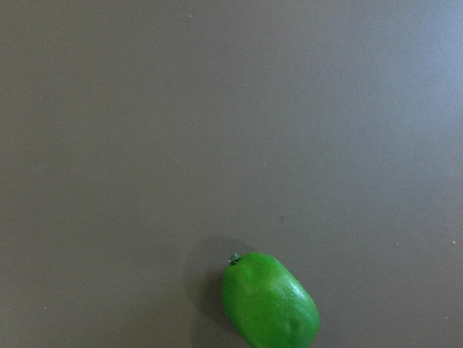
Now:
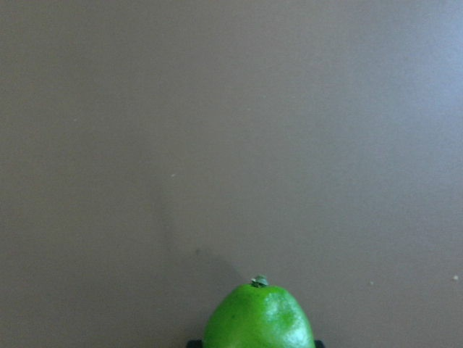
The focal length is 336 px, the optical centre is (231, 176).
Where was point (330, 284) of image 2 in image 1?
[346, 251]
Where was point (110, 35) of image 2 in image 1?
[210, 80]
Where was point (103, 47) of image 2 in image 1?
[205, 89]
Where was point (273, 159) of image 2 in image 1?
[314, 168]
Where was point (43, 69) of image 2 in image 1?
[167, 104]
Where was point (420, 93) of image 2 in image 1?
[410, 124]
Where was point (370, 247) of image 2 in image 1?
[372, 228]
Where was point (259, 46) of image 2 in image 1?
[307, 89]
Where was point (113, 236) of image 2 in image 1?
[215, 219]
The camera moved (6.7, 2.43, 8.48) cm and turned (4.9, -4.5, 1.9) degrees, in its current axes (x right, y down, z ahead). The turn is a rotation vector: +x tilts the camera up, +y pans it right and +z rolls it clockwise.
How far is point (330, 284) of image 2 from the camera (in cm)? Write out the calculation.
Match in image 1: (346, 251)
Lens distortion: small
With the camera's turn undone = (346, 251) rotated by (-4.9, 4.5, -1.9) degrees = (383, 280)
Shift in x = 383 - 330 = 53 px
Pixels from centre = 383 - 231 = 152 px
Depth = (focal length * move right - pixels from centre * move ahead) / shift = (336 * 6.7 - 152 * 8.48) / 53 = (2251.2 - 1288.96) / 53 = 962.24 / 53 = 18.2 cm
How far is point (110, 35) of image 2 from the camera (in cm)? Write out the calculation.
Match in image 1: (210, 80)
Lens distortion: small
With the camera's turn undone = (210, 80) rotated by (-4.9, 4.5, -1.9) degrees = (234, 111)
Shift in x = 234 - 110 = 124 px
Pixels from centre = 234 - 231 = 3 px
Depth = (focal length * move right - pixels from centre * move ahead) / shift = (336 * 6.7 - 3 * 8.48) / 124 = (2251.2 - 25.44) / 124 = 2225.76 / 124 = 17.9 cm
